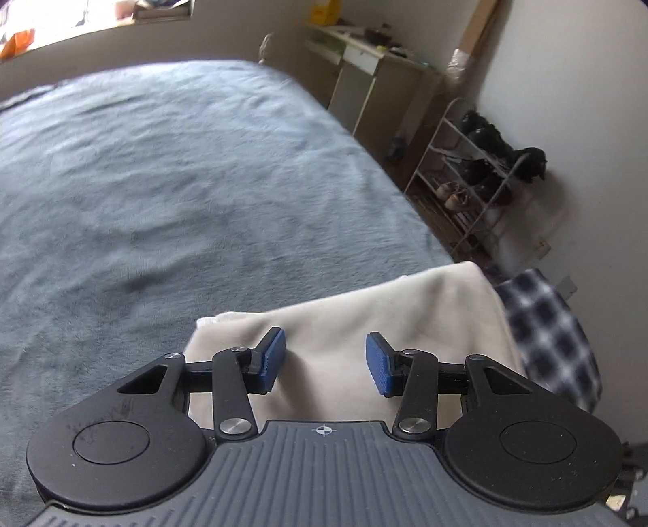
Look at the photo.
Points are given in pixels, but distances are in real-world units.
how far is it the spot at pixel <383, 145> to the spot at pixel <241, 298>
59.4 inches
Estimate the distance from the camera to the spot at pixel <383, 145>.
64.0 inches
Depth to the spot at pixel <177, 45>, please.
49.5 inches
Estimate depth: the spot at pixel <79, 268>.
13.0 inches
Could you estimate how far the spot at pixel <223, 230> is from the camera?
17.6 inches
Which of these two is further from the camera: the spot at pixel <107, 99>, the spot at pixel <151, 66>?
the spot at pixel <151, 66>
